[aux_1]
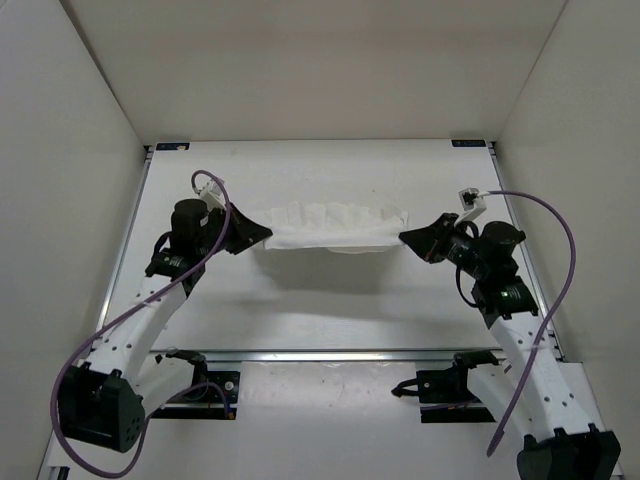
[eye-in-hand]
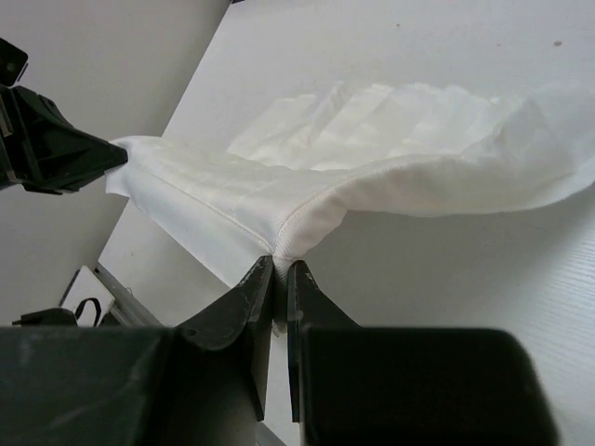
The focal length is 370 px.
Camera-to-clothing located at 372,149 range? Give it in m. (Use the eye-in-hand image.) Its depth is about 0.408 meters.
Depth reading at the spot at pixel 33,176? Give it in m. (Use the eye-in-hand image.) Looks like 0.356 meters.
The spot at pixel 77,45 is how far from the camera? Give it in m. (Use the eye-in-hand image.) Somewhere near 0.660 meters.
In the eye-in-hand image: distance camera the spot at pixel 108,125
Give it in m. Maybe 0.736 meters.
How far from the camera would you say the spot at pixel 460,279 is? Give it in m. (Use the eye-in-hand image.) I'd say 0.330 meters.
